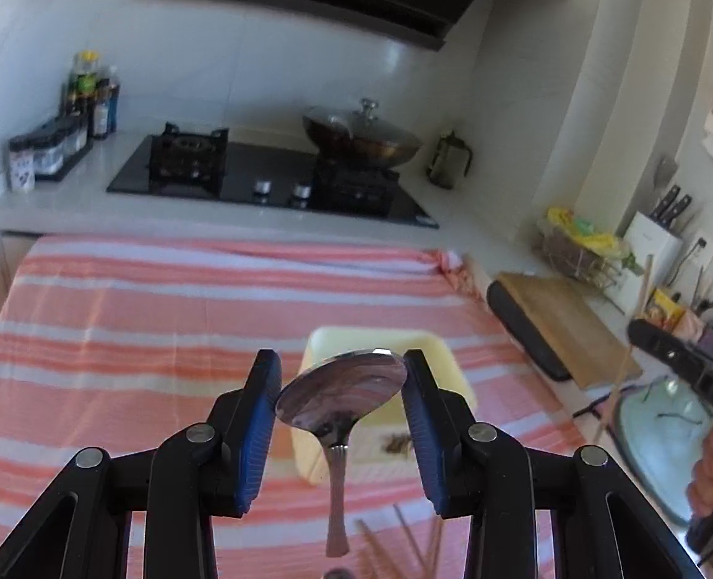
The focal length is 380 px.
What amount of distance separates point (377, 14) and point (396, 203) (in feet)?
1.86

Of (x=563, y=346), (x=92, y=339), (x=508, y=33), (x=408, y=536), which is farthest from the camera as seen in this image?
(x=508, y=33)

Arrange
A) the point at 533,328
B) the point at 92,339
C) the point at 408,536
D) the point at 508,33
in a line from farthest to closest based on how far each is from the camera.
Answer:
the point at 508,33 > the point at 533,328 > the point at 92,339 > the point at 408,536

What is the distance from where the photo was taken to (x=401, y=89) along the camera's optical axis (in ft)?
3.72

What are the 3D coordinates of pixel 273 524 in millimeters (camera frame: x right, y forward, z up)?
(-79, 321, -234)

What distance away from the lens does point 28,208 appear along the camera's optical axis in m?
0.50

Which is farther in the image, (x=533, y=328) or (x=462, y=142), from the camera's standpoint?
(x=462, y=142)

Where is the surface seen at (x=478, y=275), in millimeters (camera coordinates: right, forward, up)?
(262, 796, 28)

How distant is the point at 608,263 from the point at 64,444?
3.796 ft

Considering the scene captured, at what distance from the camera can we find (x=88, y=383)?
365 millimetres

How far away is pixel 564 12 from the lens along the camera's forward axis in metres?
0.73

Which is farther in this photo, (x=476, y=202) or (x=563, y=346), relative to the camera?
(x=476, y=202)

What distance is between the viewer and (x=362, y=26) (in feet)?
2.99

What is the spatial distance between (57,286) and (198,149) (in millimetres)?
483

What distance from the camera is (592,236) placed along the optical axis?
0.82 m

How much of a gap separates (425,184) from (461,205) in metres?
0.15

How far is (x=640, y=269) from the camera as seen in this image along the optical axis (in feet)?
2.58

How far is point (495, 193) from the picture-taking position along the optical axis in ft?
3.51

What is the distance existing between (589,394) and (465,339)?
24.6cm

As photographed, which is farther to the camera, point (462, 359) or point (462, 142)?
point (462, 142)

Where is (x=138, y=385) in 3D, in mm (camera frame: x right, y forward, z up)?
(-256, 392, -119)

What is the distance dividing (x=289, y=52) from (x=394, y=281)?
77.4cm

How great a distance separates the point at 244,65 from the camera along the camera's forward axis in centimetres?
95.6
